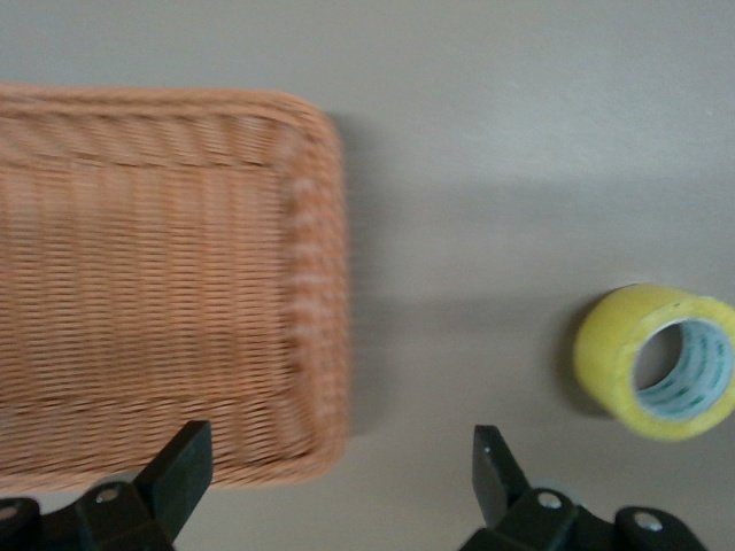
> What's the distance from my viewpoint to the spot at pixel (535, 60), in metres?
0.309 metres or so.
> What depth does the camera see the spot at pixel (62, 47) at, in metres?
Around 0.286 metres.
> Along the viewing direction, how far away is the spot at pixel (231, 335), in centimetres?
Roughly 33.0 centimetres.
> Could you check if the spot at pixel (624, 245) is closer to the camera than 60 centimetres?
yep
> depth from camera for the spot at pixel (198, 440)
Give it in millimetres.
About 140 millimetres from the camera.
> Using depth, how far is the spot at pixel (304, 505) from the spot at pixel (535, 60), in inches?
It's about 15.2 inches.
